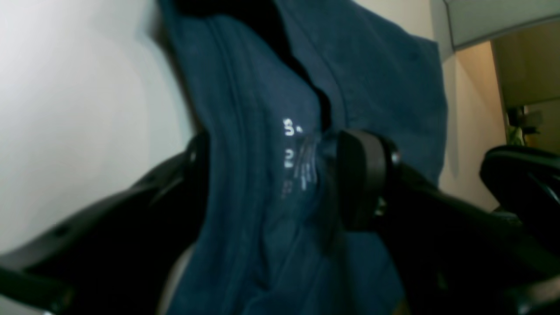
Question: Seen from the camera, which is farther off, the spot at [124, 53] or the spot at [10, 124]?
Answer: the spot at [124, 53]

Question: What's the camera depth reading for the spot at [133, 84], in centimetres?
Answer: 9.3 centimeters

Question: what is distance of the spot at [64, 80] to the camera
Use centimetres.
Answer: 8.0 centimeters

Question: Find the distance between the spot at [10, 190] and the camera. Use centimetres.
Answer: 7.0 centimeters

